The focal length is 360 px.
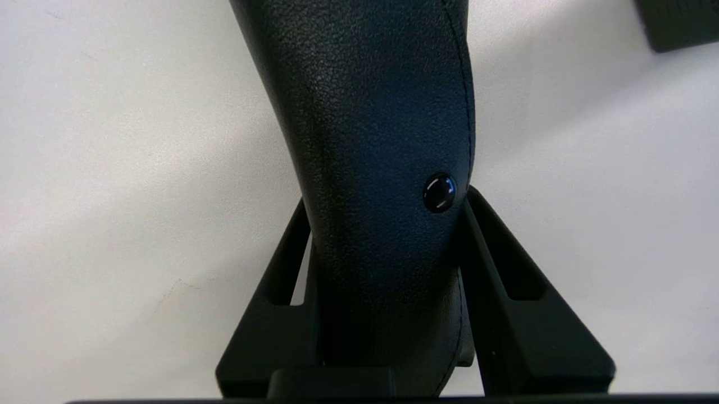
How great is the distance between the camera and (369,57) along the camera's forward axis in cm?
7.2

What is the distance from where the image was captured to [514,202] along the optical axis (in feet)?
0.442

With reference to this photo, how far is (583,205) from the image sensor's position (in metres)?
0.137

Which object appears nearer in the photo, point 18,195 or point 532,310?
point 532,310

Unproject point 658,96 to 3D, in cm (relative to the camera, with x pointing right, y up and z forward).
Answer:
(10.6, 4.0, 13.0)

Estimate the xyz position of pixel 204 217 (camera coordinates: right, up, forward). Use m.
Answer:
(-0.057, -0.004, 0.129)

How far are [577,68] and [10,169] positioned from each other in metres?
0.196

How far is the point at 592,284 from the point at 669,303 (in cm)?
3.6

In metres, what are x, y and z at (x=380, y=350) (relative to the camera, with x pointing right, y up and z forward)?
(0.004, -0.040, 0.100)

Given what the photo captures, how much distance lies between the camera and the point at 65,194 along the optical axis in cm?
12.4

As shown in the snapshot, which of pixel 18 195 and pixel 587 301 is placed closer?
pixel 18 195

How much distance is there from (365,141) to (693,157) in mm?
137

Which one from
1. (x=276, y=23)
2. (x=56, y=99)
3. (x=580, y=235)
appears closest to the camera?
(x=276, y=23)

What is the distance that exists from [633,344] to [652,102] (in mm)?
99

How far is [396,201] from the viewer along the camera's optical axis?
0.085 meters

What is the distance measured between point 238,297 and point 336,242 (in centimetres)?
7.0

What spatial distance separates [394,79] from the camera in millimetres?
75

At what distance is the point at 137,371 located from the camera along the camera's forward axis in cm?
14.0

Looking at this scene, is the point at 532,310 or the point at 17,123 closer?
the point at 532,310

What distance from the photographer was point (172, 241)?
13.0 cm

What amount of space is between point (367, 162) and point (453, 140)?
0.073 ft

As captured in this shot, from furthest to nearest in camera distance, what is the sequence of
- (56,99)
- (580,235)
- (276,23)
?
(580,235) > (56,99) > (276,23)

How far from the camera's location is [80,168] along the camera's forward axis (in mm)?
122
